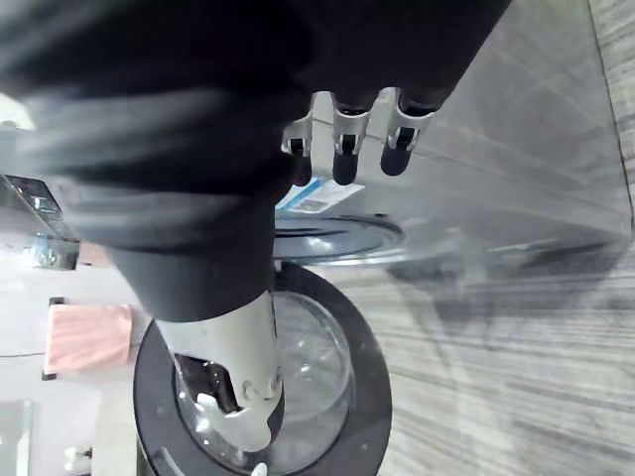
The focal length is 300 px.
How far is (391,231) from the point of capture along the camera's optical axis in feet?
1.36

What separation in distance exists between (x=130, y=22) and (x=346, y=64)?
40 millimetres

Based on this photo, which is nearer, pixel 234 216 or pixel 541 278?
pixel 234 216

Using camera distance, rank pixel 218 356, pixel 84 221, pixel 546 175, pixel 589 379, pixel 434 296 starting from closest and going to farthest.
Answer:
pixel 84 221 < pixel 218 356 < pixel 546 175 < pixel 589 379 < pixel 434 296

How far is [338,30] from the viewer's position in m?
0.06

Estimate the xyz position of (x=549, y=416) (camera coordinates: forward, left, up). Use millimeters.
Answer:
(505, -409, -283)

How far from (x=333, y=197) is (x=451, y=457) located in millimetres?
710

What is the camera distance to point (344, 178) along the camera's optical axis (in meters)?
0.16

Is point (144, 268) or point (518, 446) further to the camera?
point (518, 446)

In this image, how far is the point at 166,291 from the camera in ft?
0.24

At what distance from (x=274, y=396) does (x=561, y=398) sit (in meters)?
0.61

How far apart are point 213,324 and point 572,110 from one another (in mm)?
510

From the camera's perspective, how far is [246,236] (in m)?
0.07

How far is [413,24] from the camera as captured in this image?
0.191ft

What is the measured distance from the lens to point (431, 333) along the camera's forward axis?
711 millimetres

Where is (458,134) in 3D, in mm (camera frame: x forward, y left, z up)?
(263, -132, 103)

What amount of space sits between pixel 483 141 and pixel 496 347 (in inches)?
18.29

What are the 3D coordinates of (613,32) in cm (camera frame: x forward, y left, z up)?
(42.2, -45.1, 32.4)

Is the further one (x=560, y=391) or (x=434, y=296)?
(x=434, y=296)

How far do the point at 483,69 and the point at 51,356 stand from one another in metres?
1.88

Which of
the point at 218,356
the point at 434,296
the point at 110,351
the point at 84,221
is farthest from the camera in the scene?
the point at 110,351

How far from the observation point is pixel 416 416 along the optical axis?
74.4cm

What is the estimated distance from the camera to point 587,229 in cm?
39.2
